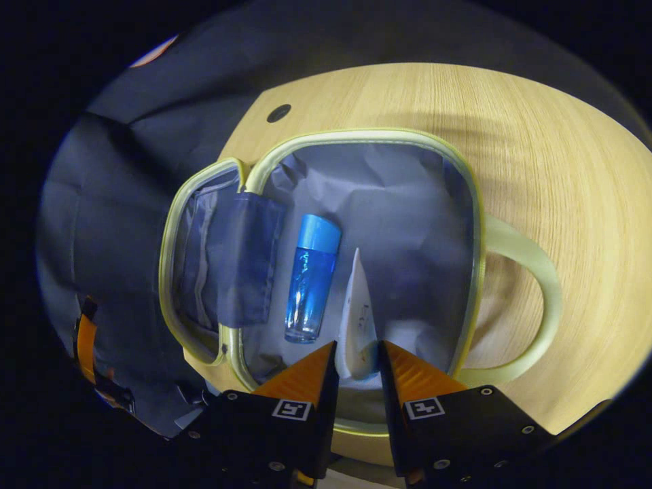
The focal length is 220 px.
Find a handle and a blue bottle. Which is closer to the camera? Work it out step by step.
Handle: at (507, 243), depth ≈ 13.4 cm
Blue bottle: at (320, 233), depth ≈ 20.1 cm
Compare the depths: 13.4 < 20.1
Answer: handle
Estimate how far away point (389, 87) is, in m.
0.237
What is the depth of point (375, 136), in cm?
16.5
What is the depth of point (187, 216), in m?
0.297
